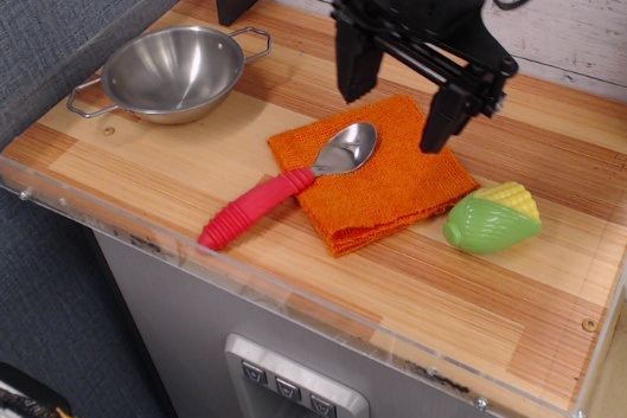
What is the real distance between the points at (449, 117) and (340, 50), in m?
0.067
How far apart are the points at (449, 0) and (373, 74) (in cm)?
9.0
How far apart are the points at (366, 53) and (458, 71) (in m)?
0.055
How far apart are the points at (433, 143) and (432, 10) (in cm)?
7.2
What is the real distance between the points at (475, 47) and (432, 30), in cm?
2.2
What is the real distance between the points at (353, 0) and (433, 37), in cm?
5.2
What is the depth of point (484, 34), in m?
0.335
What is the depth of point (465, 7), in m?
0.334
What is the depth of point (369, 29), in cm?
35.8
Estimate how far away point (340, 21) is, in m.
0.355
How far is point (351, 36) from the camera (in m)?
0.355
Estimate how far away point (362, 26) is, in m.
0.354
